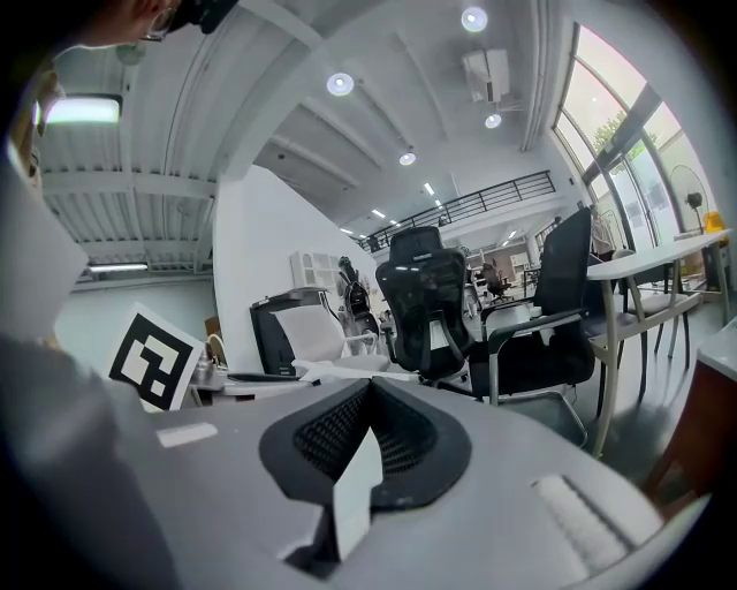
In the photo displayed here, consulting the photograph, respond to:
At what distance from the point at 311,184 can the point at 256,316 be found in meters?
6.11

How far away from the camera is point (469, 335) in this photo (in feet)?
3.00

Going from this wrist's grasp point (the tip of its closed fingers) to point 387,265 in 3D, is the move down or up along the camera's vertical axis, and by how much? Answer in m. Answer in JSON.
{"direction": "up", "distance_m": 0.200}

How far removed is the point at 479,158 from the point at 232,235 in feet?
20.59

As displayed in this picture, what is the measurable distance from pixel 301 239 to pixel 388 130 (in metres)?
4.23

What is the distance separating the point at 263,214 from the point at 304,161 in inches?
143.37

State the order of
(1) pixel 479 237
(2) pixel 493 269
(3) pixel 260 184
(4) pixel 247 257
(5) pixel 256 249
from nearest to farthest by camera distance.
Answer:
(4) pixel 247 257, (5) pixel 256 249, (3) pixel 260 184, (2) pixel 493 269, (1) pixel 479 237

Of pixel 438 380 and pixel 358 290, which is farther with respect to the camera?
pixel 358 290

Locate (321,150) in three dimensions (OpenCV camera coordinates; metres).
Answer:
(-1.544, -4.432, 4.416)

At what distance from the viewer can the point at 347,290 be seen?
231.3 centimetres

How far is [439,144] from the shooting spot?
4.23 metres

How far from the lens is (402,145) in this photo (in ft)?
14.88

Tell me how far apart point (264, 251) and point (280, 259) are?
0.30 metres

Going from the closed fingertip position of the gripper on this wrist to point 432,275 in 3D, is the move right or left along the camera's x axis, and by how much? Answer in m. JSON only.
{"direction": "right", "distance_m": 0.328}

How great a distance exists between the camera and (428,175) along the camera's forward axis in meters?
4.95

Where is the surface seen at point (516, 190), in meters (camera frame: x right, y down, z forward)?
(3.980, -2.808, 3.543)

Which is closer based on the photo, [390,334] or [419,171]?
[390,334]

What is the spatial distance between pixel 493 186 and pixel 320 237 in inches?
194.22

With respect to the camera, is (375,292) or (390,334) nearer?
(390,334)

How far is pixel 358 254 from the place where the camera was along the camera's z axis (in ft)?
15.28

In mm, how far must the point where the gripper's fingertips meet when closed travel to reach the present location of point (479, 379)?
696

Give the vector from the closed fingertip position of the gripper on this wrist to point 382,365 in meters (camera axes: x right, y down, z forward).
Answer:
(0.077, 0.397, 0.916)

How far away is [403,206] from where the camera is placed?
5.97 meters

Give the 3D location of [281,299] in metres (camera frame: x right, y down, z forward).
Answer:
(-0.678, 0.047, 1.225)

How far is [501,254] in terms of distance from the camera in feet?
15.62

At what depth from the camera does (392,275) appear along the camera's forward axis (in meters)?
0.92

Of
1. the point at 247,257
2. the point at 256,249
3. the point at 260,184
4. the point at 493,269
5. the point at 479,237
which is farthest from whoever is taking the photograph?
the point at 479,237
